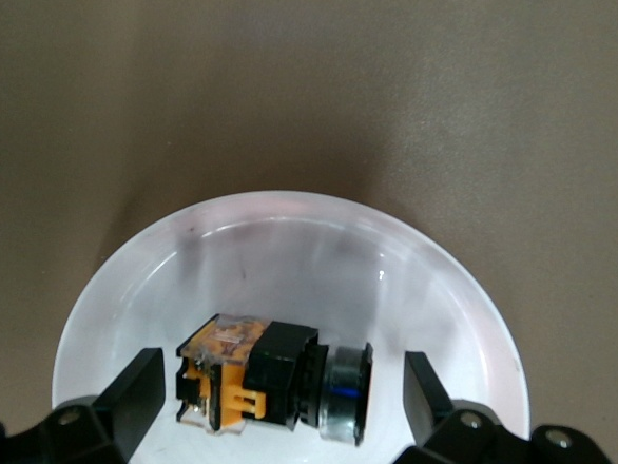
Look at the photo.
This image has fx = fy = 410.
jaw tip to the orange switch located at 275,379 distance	2.7 centimeters.
